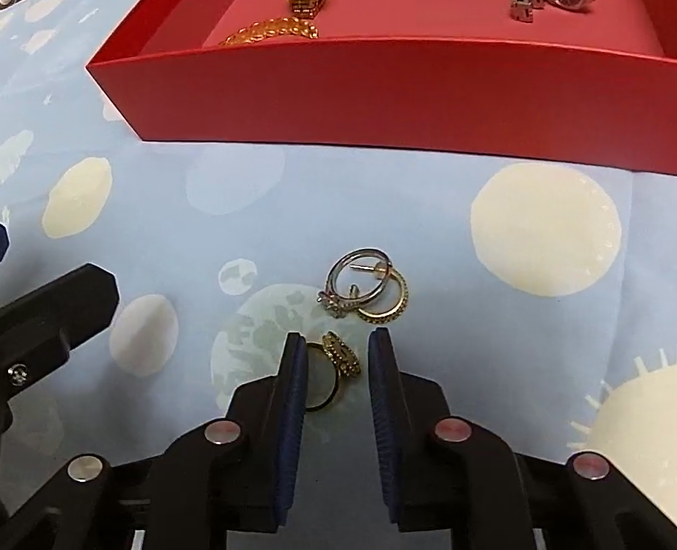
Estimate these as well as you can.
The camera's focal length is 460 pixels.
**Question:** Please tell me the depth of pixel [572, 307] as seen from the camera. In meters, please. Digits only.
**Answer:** 0.121

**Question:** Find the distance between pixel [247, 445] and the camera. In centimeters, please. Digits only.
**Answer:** 7.8

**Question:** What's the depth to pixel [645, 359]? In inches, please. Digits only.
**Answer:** 4.3

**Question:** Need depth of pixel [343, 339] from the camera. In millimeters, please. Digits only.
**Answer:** 134

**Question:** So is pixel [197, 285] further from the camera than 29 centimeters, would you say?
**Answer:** No.

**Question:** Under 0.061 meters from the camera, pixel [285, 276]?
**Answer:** No.

